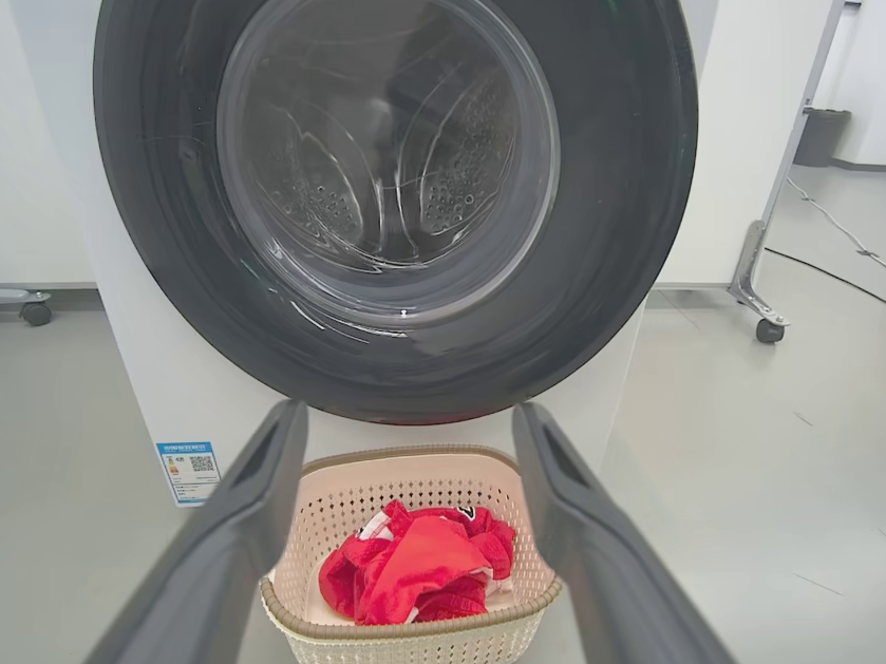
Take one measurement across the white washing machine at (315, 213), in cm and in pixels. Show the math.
Physical size ≈ 52.3 cm
Edges: (77, 213), (681, 213)
Apparent size = 681 - 77 = 604 px
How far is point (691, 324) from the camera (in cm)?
121.6
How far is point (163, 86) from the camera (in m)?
0.409
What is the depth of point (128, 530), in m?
0.676
